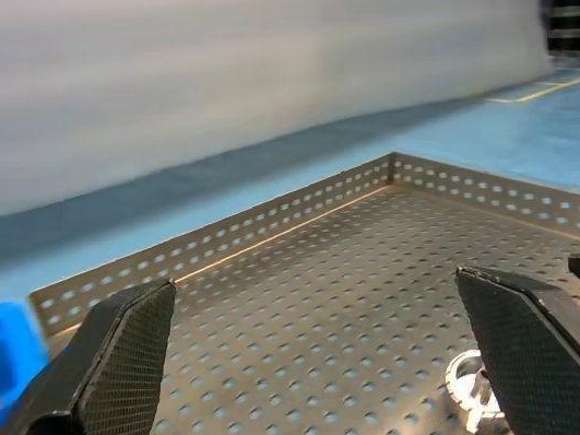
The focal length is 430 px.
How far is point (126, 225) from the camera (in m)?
0.482
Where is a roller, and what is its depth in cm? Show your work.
Pixel: (471, 383)
Opposite edges: (458, 356), (481, 419)
Size in pixels = sqrt((481 - 458)**2 + (419 - 356)**2) = 67 px
True size ~ 3.7 cm
Distance from the camera = focal length * true size / size in pixels = 430 * 3.7 / 67 = 23.7 cm
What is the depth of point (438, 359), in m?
0.271
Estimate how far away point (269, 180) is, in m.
0.560
